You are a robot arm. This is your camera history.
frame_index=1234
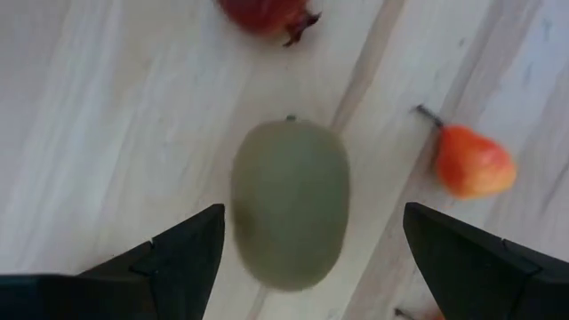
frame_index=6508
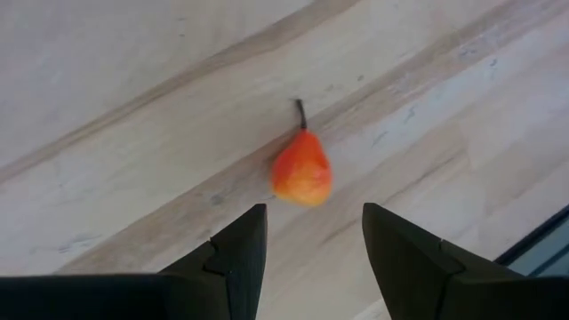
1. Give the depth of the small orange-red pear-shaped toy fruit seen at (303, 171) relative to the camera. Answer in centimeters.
approx. 13 cm
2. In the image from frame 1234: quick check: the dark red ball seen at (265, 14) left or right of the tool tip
left
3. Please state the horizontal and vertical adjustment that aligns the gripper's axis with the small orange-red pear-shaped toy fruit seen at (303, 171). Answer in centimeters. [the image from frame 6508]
left 0 cm, up 1 cm
